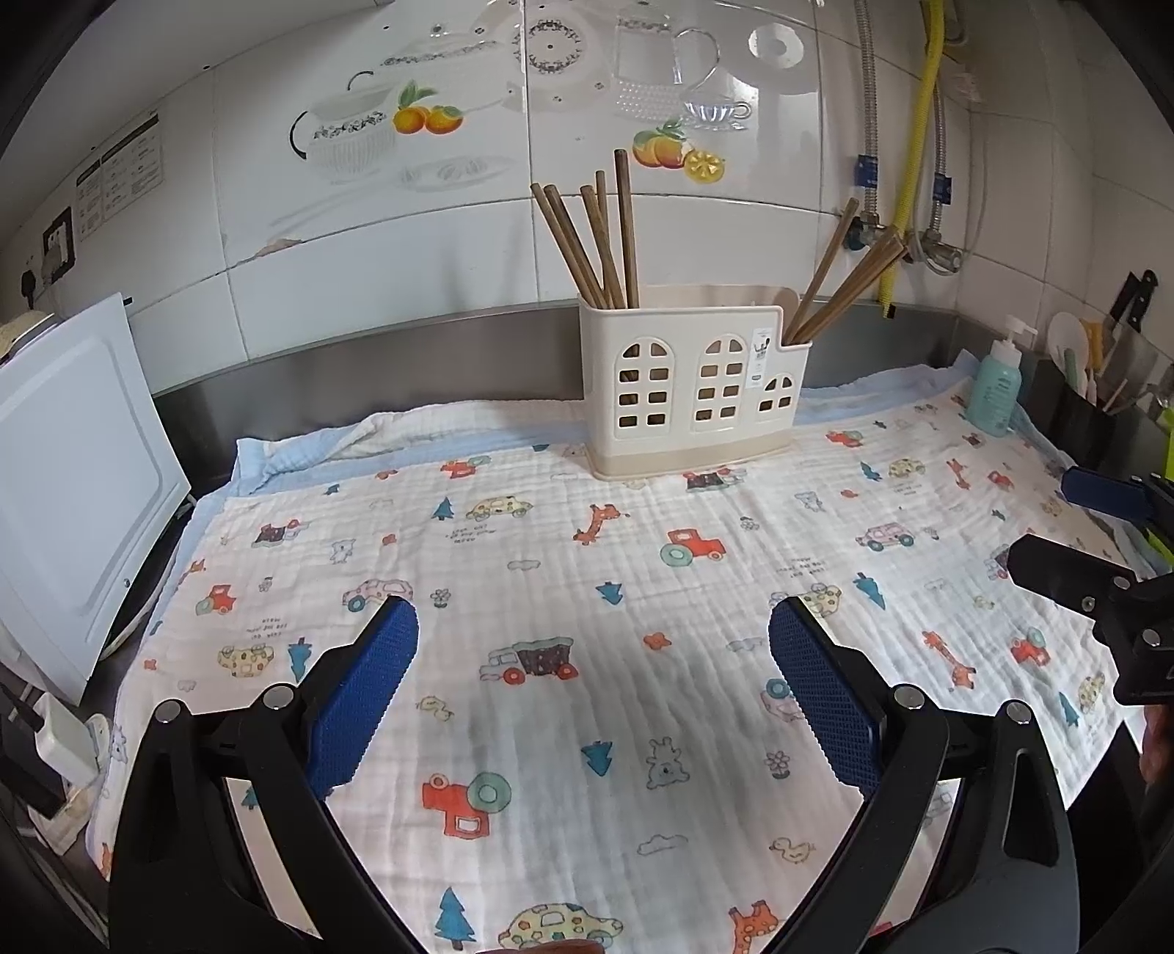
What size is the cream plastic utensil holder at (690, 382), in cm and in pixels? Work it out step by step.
Real size ≈ 15.8 cm
Opposite edges: (691, 285), (703, 470)
Size in the image = √((703 - 691)² + (470 - 285)²) = 185 px
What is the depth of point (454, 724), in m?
0.200
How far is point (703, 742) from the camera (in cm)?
19.1
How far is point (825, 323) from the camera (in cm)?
32.3
